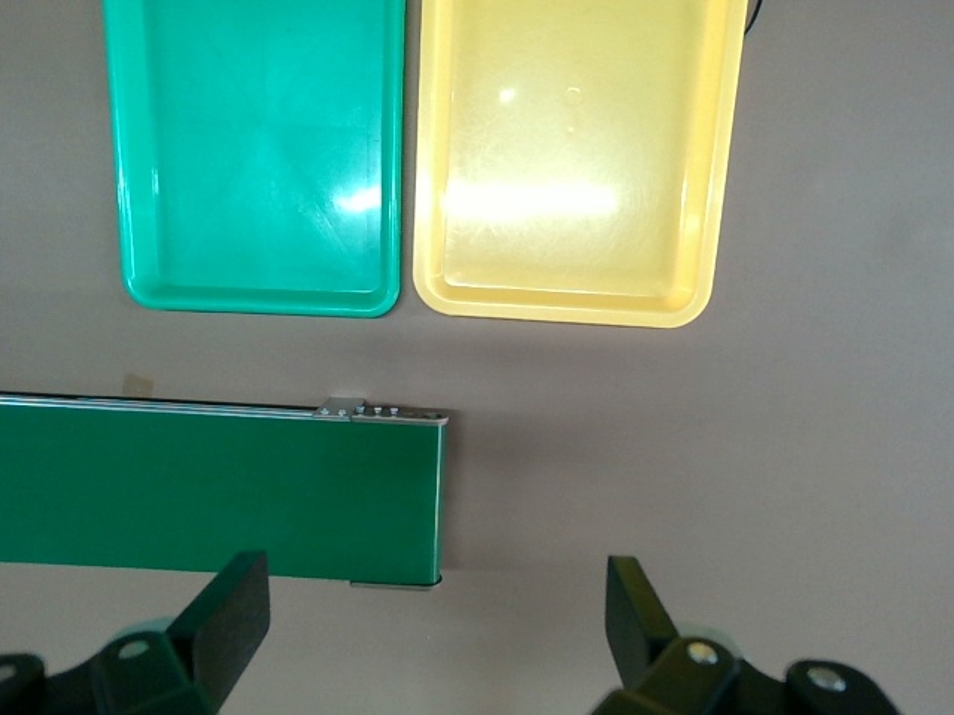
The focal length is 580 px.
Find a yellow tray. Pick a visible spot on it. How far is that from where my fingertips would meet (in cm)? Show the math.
Where the fingertips would meet: pixel (442, 569), depth ~ 16.4 cm
Yellow tray: pixel (574, 125), depth ~ 51.0 cm
Ahead = object depth - fingertip depth = 51.0 - 16.4 = 34.6 cm
Right of the fingertips ~ 9.4 cm
Down from the fingertips ~ -26.8 cm
Total distance = sqrt(ahead**2 + right**2 + down**2) = sqrt(34.6**2 + 9.4**2 + (-26.8)**2) = 44.8 cm
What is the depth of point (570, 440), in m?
0.561
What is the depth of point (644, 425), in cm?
55.7
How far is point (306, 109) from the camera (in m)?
0.513
